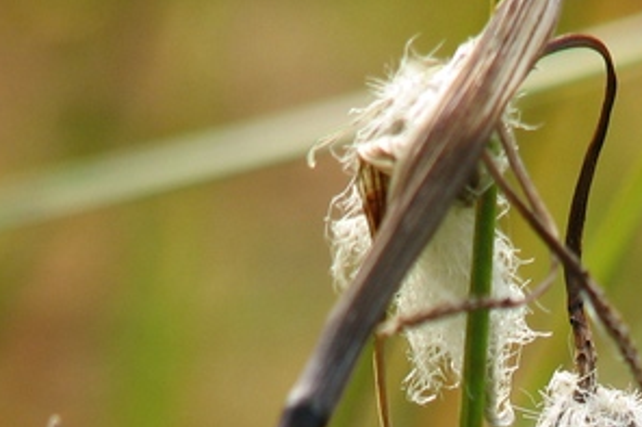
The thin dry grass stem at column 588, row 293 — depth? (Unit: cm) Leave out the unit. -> 12.6
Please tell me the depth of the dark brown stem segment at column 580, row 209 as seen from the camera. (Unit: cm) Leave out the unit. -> 13.5
